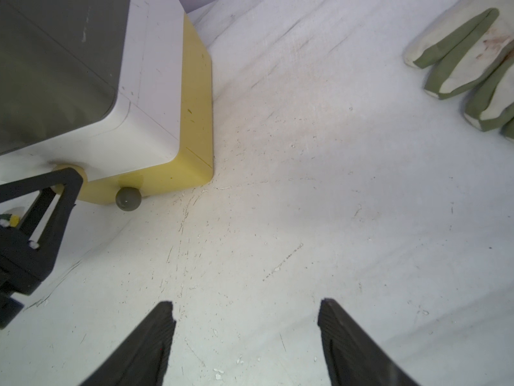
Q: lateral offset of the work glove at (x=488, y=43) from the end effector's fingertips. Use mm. 231 mm to the right
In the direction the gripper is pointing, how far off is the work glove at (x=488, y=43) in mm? 180 mm
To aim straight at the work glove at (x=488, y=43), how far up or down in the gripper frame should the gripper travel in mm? 111 mm up
